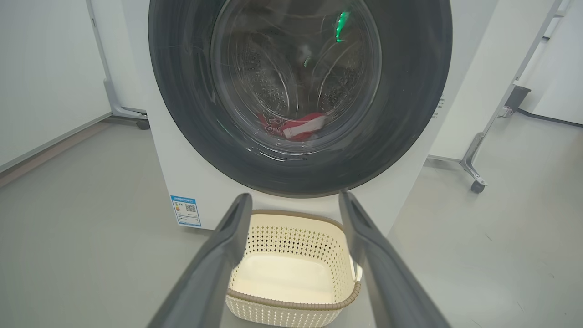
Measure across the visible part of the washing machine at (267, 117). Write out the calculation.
Physical size ≈ 48.5 cm
Edges: (149, 117), (443, 117)
Size in the image = 443 − 149 = 294 px
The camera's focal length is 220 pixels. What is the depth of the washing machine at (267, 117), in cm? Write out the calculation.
Distance from the camera = focal length × physical size / size in the image = 220 × 48.5 / 294 = 36.3 cm
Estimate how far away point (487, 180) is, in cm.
89.5
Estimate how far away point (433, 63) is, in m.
0.268
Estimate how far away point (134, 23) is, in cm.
31.0
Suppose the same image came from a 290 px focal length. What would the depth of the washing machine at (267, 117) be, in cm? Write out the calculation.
Distance from the camera = focal length × physical size / size in the image = 290 × 48.5 / 294 = 47.8 cm
